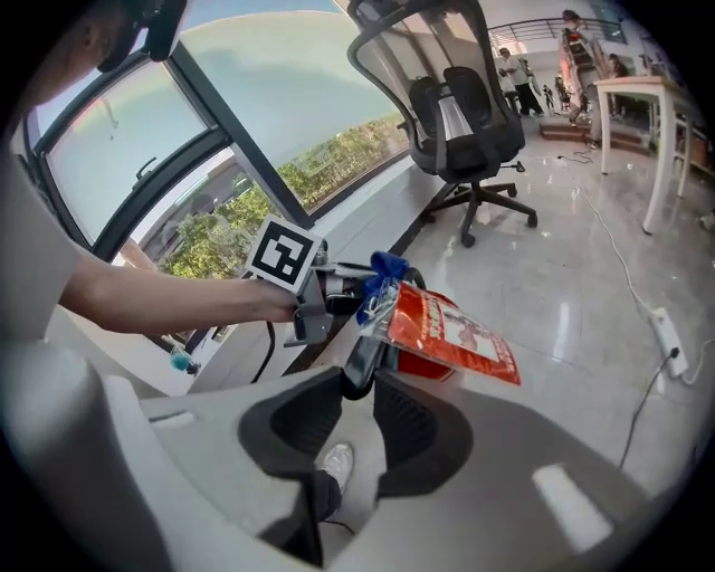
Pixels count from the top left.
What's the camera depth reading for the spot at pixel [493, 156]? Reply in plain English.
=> From the lens, the spot at pixel [493, 156] is about 0.426 m away.
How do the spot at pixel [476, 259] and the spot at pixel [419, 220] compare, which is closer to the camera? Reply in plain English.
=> In the depth comparison of the spot at pixel [476, 259] and the spot at pixel [419, 220], the closer one is the spot at pixel [476, 259].
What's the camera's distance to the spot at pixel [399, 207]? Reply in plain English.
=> Measured from the camera, the spot at pixel [399, 207] is 0.881 m away.
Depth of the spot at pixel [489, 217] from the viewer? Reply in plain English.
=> The spot at pixel [489, 217] has a depth from the camera of 0.806 m.
